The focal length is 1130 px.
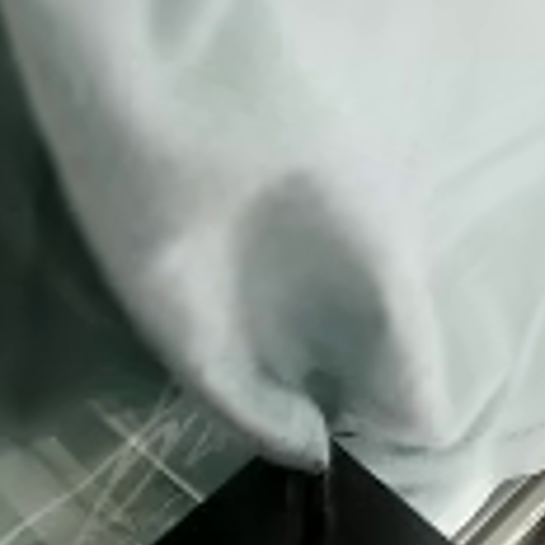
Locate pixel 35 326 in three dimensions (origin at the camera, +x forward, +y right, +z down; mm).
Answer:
(132, -27, 6)

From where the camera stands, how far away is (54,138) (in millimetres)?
117

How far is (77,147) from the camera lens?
4.68 inches

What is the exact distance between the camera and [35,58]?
4.26 inches

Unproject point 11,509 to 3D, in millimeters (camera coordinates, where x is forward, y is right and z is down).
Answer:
(149, -34, 31)

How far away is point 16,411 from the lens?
0.453 feet

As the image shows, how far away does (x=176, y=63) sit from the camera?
122 mm

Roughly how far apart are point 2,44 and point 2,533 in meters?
0.072

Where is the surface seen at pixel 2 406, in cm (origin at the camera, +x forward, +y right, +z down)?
(13.5, -3.2, 1.6)

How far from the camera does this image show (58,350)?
13.7 cm

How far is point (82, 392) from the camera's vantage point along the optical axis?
145mm

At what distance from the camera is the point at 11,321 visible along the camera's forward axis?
128mm

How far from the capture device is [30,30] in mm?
106
